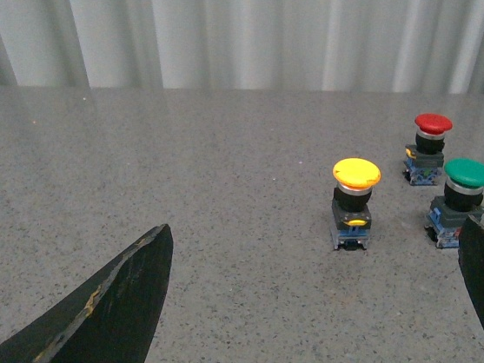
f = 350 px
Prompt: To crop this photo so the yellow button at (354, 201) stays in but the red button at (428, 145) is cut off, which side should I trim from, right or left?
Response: right

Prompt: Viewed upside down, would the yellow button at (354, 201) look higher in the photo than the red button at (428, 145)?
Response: yes

